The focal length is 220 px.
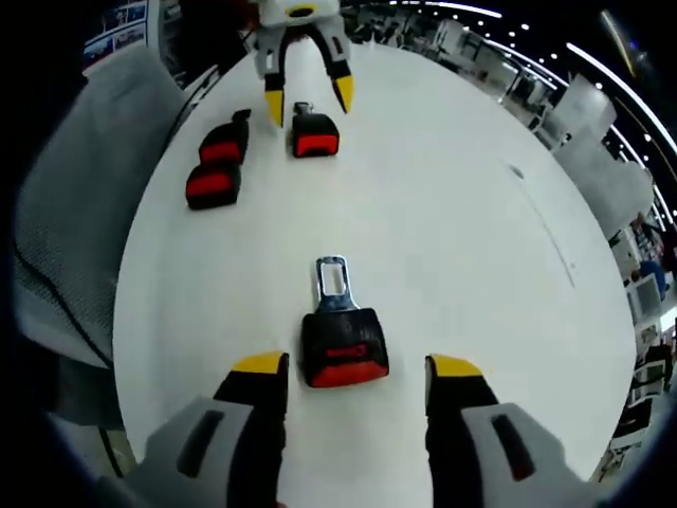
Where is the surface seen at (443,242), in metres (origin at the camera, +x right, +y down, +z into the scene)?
(0.095, -0.015, 0.200)

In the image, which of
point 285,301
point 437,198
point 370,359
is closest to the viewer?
point 370,359

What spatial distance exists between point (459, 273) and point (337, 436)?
0.168 meters

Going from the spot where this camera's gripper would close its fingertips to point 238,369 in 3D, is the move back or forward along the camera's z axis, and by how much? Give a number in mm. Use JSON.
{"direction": "back", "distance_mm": 46}

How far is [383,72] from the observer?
0.504m

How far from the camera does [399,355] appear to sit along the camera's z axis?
0.146m

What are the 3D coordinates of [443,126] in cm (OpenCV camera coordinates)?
(18.9, -25.5, 34.6)

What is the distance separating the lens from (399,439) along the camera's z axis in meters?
0.115

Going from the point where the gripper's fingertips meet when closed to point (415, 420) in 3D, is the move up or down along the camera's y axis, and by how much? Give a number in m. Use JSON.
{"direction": "down", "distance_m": 0.054}

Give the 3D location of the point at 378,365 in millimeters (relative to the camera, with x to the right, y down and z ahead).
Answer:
(17, 57, 108)

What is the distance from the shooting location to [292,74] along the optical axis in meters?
0.391

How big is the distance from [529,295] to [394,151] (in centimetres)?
24.4

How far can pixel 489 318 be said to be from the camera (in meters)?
0.170

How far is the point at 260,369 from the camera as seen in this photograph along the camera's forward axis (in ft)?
0.272

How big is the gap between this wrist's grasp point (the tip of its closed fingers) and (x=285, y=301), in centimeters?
6.3

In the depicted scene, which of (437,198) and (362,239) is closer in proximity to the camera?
(362,239)

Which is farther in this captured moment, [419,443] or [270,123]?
[270,123]

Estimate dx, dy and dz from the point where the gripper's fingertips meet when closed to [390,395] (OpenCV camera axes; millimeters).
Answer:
(27, 32, 6)

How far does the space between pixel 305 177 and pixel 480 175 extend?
262 mm

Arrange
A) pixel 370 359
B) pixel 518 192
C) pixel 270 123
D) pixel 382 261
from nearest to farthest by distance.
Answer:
pixel 370 359 < pixel 382 261 < pixel 270 123 < pixel 518 192

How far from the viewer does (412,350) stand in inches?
5.85

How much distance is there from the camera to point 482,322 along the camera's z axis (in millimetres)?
167

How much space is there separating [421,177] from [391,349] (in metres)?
0.197

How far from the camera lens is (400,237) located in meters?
0.195

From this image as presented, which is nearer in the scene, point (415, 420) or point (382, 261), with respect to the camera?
point (415, 420)

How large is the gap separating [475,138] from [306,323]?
0.473 meters

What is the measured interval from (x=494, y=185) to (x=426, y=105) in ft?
0.868
